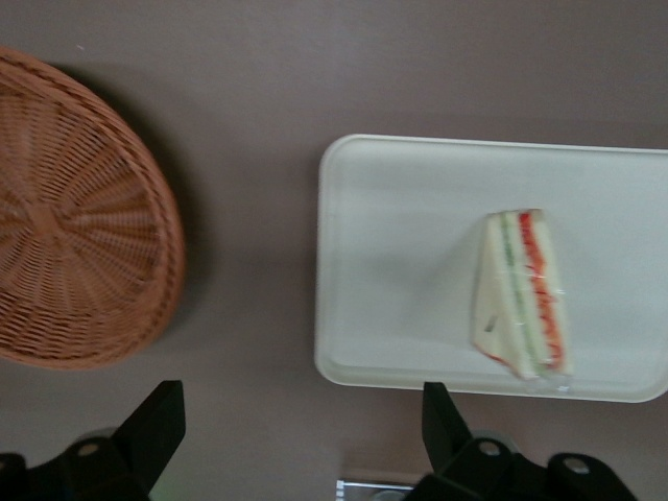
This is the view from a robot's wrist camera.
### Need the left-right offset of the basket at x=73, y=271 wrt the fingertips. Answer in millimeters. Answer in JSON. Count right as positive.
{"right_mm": -256}

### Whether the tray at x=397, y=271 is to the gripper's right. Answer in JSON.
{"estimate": true}

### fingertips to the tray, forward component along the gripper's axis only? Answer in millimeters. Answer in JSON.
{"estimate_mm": 237}

